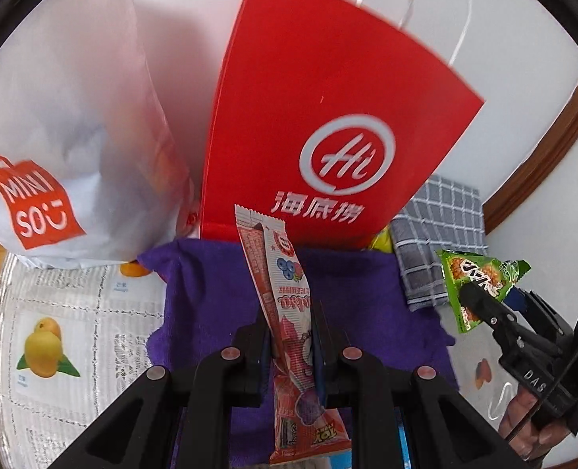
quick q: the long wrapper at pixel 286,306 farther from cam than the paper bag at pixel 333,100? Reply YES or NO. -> NO
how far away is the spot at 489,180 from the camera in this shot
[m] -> 0.436 m from the camera.
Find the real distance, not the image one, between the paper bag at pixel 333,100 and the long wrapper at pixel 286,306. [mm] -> ~136 mm
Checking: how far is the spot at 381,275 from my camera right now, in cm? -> 31.4 cm.
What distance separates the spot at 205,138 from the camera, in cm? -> Around 26.6 cm.
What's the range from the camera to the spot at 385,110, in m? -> Roughly 0.157 m.
